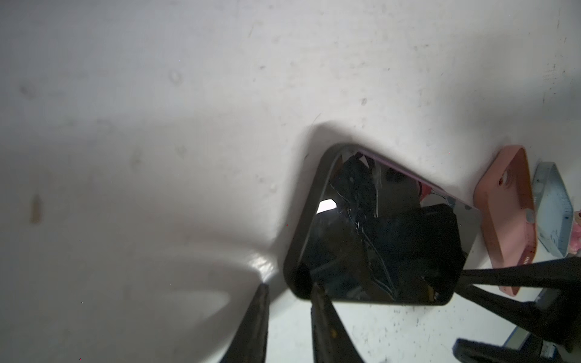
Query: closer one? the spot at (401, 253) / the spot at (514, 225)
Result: spot at (401, 253)
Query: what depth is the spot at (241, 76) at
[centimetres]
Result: 8.0
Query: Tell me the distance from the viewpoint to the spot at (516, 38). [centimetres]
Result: 18.2
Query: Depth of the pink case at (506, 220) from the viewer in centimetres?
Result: 21.0
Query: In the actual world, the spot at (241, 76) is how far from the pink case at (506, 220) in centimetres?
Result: 28.6
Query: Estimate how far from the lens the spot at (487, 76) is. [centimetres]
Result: 16.5
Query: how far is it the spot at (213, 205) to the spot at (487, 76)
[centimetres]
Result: 22.5
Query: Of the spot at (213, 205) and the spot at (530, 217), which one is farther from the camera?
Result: spot at (530, 217)
